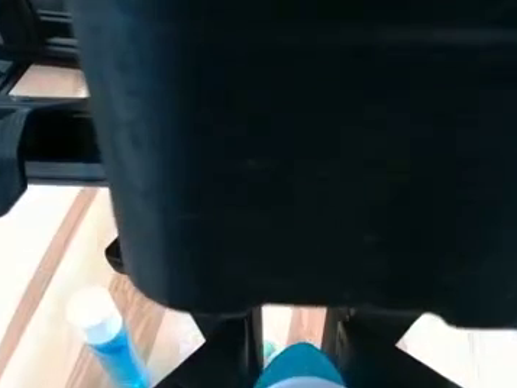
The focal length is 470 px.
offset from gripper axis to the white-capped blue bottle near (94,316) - 3.4 inches left; 2.0 inches down.
